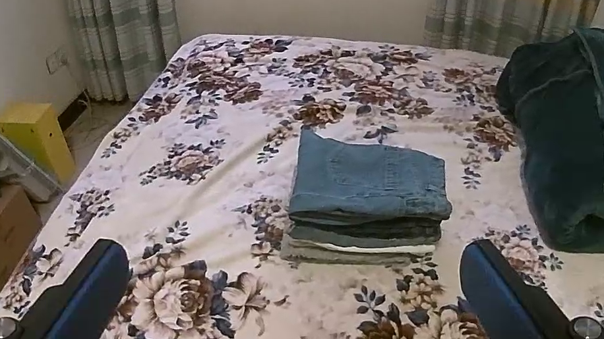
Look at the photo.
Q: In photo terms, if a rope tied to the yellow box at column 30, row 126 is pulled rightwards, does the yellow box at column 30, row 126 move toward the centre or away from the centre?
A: Toward the centre
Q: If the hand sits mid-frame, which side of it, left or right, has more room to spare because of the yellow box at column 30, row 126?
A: Right
